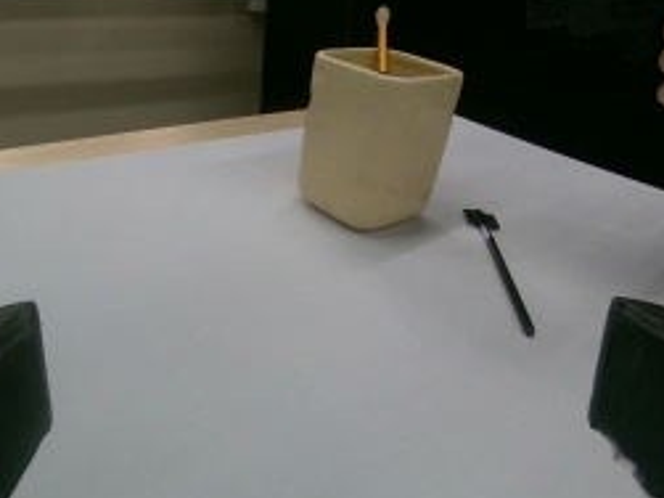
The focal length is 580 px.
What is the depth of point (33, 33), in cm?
140.6
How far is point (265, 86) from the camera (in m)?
1.52
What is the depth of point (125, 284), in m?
0.33
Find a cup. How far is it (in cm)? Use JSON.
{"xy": [379, 136], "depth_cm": 37.4}
